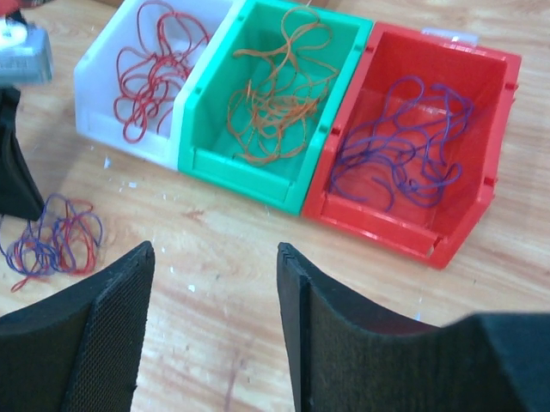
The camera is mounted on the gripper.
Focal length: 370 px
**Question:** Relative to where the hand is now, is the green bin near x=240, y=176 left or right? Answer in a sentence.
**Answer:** From the hand's current position, the green bin near x=240, y=176 is to the right.

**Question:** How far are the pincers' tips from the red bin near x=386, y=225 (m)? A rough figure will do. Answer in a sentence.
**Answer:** From the fingertips, the distance to the red bin near x=386, y=225 comes to 0.19 m.

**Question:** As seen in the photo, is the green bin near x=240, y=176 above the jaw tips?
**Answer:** Yes.

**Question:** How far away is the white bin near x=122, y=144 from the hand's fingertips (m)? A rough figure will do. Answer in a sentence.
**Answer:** Measured from the fingertips, the white bin near x=122, y=144 is 0.25 m away.

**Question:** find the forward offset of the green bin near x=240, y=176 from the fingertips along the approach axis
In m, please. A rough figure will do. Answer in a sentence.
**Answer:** Moving straight along its axis, the tool tip reaches the level of the green bin near x=240, y=176 after 0.15 m.

